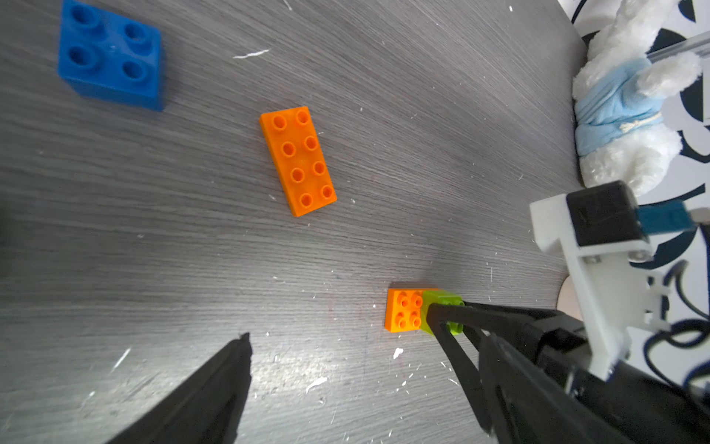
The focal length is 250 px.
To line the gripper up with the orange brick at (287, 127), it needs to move 4.7cm to the left.
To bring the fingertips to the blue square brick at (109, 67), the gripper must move 11.1cm to the left, 9.3cm up and 6.2cm forward.
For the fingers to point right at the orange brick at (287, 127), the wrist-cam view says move up.
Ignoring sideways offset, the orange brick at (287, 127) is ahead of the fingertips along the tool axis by 10.3cm.
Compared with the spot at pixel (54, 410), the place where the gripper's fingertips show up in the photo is higher.
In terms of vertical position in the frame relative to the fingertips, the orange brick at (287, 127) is further up.
